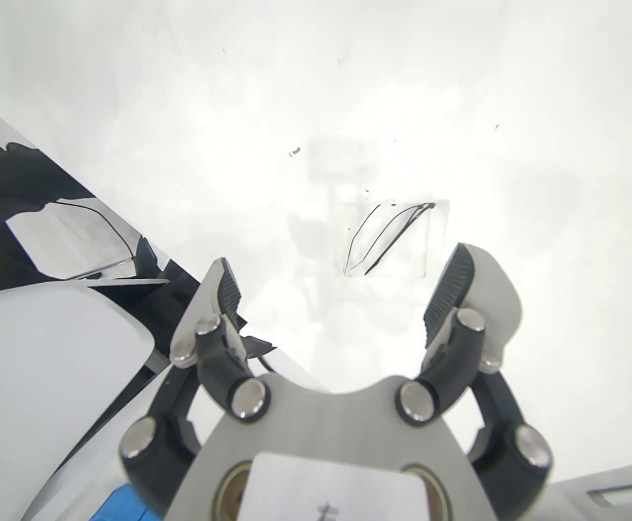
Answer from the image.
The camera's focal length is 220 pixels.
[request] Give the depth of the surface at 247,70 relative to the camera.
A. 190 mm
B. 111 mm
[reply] A.
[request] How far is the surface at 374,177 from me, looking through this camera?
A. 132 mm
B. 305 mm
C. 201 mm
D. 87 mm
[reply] C.
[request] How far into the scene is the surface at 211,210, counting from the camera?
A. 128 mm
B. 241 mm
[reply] B.
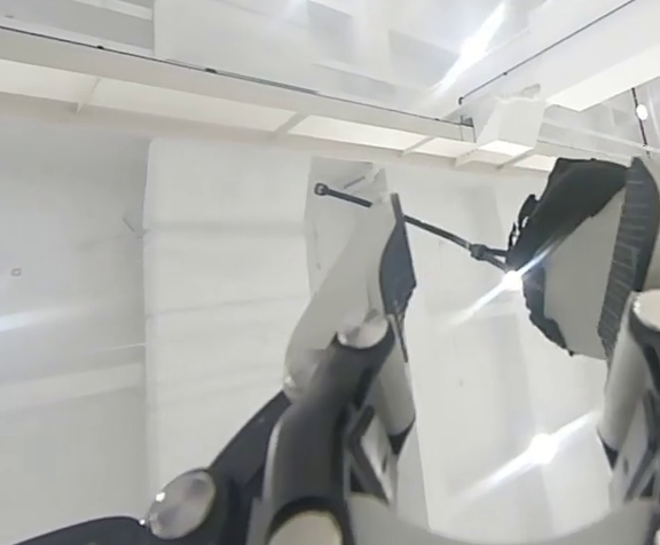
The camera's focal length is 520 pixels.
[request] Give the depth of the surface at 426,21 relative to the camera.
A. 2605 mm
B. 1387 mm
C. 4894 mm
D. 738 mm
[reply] C.
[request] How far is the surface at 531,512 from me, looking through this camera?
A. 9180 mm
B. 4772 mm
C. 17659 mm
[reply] B.
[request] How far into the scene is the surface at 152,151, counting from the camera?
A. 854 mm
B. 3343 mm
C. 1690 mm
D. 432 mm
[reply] B.
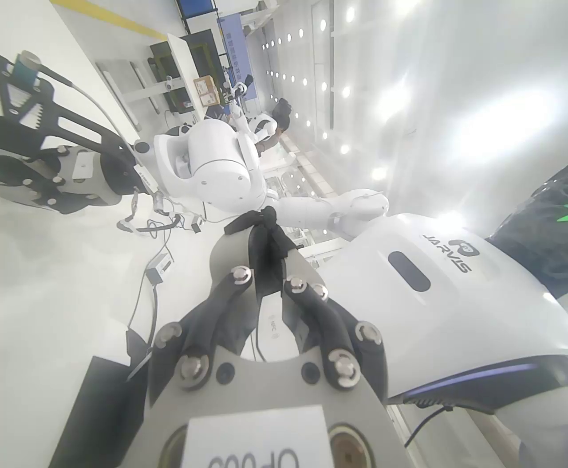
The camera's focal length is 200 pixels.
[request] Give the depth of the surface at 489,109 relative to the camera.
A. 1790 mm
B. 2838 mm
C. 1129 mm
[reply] B.
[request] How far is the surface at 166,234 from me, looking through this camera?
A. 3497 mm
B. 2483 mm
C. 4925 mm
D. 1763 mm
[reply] D.
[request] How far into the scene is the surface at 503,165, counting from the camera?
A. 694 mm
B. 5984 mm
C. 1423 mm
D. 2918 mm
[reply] D.
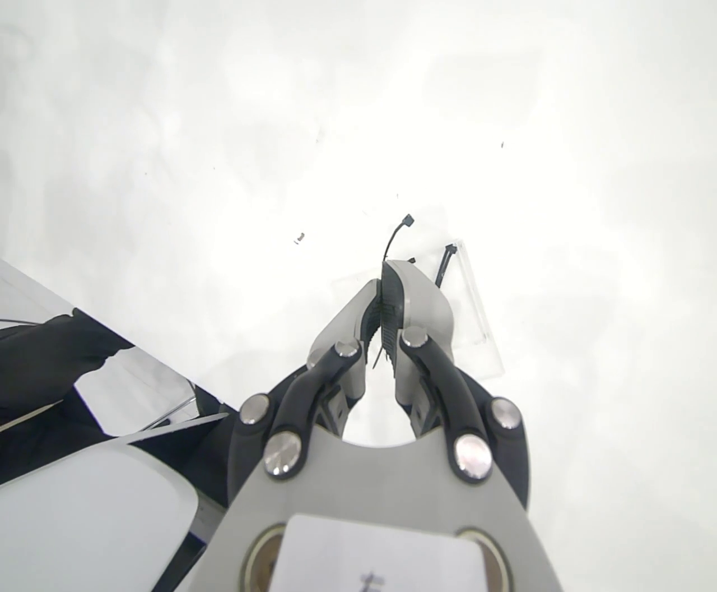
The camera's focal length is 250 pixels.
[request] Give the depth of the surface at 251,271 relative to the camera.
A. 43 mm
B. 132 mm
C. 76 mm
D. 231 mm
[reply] D.
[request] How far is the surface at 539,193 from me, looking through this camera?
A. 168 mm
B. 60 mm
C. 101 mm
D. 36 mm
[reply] A.
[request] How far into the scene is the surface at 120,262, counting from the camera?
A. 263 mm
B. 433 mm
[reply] A.
